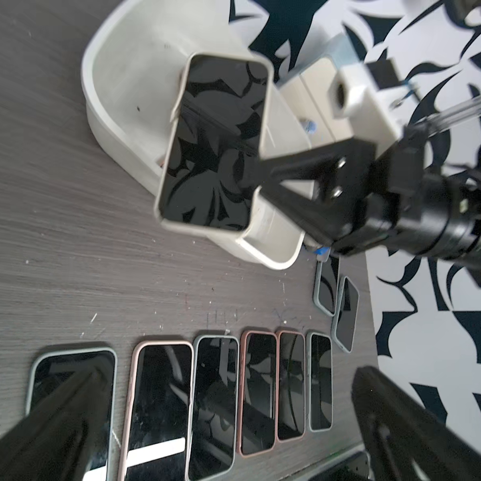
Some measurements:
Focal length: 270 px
gripper pushed 5.6 centimeters where it points... still short of the dark phone at pixel (206, 197)?
Yes.
sideways offset the dark phone at pixel (206, 197) vs gripper
[cm] Round it. Tell me briefly.
Close to 1 centimeter to the left.
What's the vertical misalignment between the gripper heading and the dark phone at pixel (206, 197), seen in the wrist cam (cm)? Round it. Tell me briefly.
Just 2 centimeters up.
